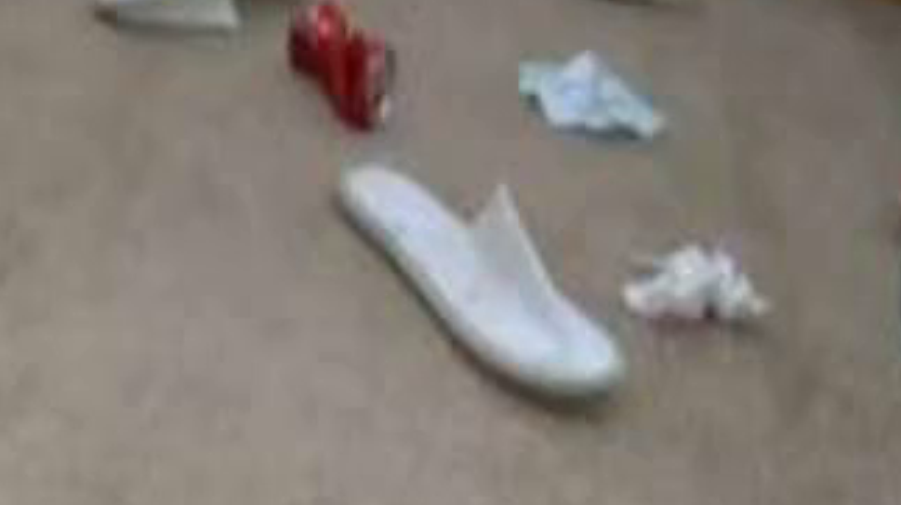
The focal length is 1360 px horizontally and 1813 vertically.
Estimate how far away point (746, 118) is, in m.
1.433
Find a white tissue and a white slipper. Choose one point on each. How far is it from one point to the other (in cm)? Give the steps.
White tissue: at (693, 285), depth ≈ 103.9 cm
White slipper: at (478, 272), depth ≈ 96.9 cm
Gap across the image ≈ 17.6 cm
Depth gap = 103.9 - 96.9 = 7.0 cm
Distance = √(gap across the image² + depth gap²) = √(17.6² + 7.0²) = 18.9 cm
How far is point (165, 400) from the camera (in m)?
0.815
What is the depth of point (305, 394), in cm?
85.3
